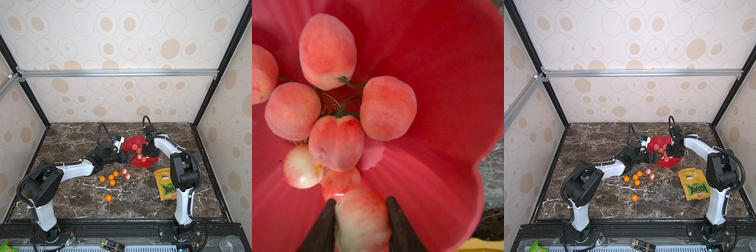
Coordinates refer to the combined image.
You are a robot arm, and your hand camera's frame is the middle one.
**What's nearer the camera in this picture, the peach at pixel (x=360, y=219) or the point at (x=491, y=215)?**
The peach at pixel (x=360, y=219).

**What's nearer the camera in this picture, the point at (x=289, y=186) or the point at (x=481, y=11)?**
The point at (x=481, y=11).

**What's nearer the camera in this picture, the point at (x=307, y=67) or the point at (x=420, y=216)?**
The point at (x=307, y=67).

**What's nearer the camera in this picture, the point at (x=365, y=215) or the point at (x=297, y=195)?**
The point at (x=365, y=215).

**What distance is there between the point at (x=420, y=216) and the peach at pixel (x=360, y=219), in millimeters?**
60 mm.

